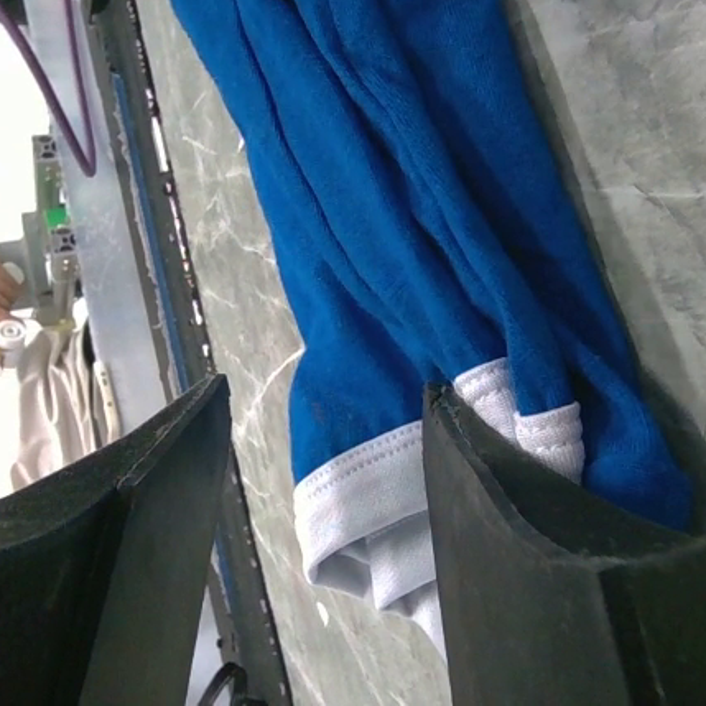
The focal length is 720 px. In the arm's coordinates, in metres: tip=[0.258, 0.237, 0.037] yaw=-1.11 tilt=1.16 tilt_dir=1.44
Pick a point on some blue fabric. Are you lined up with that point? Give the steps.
Blue fabric: at (339, 13)
Spot straight below the gripper: (358, 389)
Error right in the picture ~ -0.005 m
Error up in the picture ~ 0.075 m
Picture right, in the arm's axes = (cos(yaw), sin(yaw)) = (cos(-1.11), sin(-1.11)) = (0.445, -0.896)
Picture up, in the arm's axes = (-sin(yaw), cos(yaw)) = (0.896, 0.445)
Move = error right * picture right + error up * picture up = -0.005 * (0.445, -0.896) + 0.075 * (0.896, 0.445) = (0.065, 0.038) m
Target = tip + move = (0.258, 0.237) + (0.065, 0.038) = (0.323, 0.275) m
Length of the move = sqrt(0.065**2 + 0.038**2) = 0.075 m
Lined up (within 0.02 m)? 0.075 >= 0.02, so no
